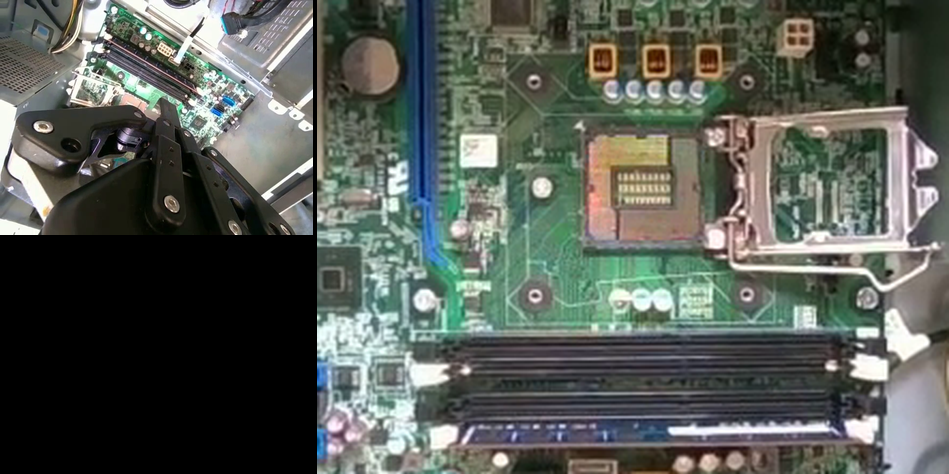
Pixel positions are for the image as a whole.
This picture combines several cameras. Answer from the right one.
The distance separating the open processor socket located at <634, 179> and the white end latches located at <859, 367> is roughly 10.1 centimetres.
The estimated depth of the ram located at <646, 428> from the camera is 28.5 centimetres.
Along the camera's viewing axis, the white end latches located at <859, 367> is 29.0 centimetres out.
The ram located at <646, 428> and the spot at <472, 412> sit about 6.1 centimetres from each other.
